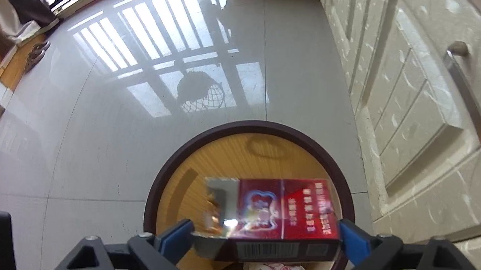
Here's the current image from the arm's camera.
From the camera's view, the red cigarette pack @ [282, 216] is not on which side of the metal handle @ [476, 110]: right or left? Right
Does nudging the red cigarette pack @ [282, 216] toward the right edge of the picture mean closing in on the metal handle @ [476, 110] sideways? Yes
